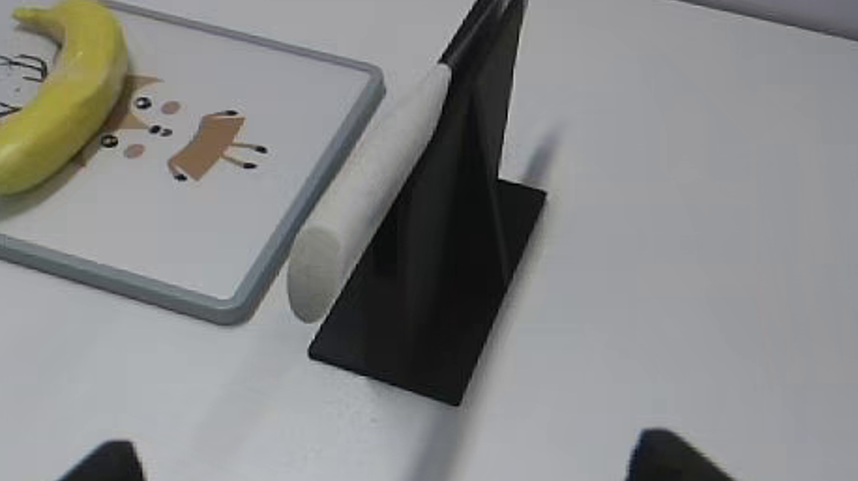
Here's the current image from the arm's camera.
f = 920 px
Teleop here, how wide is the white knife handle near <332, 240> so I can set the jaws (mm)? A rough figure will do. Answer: 20 mm
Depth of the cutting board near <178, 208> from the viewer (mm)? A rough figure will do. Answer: 495 mm
